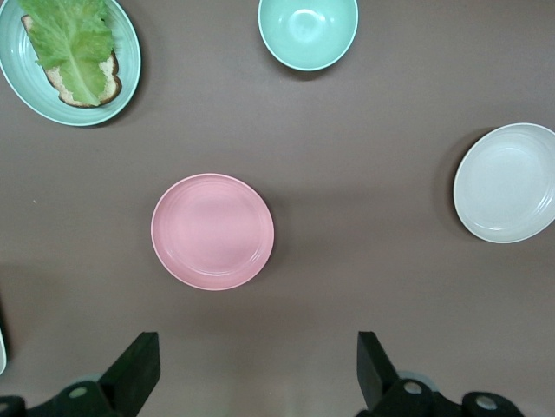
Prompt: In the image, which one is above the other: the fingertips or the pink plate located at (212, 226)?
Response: The pink plate located at (212, 226)

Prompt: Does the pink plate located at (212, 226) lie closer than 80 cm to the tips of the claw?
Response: Yes

